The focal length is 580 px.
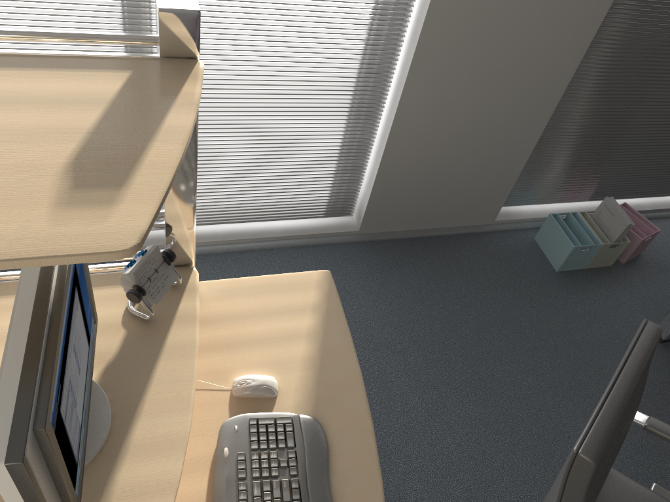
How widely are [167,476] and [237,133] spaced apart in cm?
155

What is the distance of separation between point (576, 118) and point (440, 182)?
0.75 metres

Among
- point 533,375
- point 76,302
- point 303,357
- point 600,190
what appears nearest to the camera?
point 76,302

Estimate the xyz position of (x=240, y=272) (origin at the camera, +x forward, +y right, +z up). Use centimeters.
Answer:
(266, -43, -10)

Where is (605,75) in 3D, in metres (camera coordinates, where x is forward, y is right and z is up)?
(2.69, 1.25, 0.81)

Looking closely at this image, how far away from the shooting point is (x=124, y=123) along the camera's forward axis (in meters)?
0.91

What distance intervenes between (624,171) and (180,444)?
9.85ft

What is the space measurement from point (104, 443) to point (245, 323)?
0.52m

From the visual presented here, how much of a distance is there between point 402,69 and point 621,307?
1704mm

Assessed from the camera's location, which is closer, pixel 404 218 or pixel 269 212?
pixel 269 212

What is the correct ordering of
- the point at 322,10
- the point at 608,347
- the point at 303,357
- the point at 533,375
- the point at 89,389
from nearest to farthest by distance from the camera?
the point at 89,389 < the point at 303,357 < the point at 322,10 < the point at 533,375 < the point at 608,347

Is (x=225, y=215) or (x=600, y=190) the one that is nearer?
(x=225, y=215)

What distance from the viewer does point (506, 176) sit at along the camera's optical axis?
2927mm

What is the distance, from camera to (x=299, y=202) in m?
2.76

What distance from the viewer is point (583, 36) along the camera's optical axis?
94.4 inches

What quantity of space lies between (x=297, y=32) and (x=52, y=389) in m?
1.65

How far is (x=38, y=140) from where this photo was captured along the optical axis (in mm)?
844

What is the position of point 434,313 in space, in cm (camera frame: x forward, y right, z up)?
(272, 47, -29)

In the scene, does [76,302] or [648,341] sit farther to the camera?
[648,341]

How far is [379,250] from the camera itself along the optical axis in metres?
2.93

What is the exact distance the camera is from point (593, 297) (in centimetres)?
299

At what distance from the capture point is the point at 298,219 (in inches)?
114

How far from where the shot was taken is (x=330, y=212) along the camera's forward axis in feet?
9.41
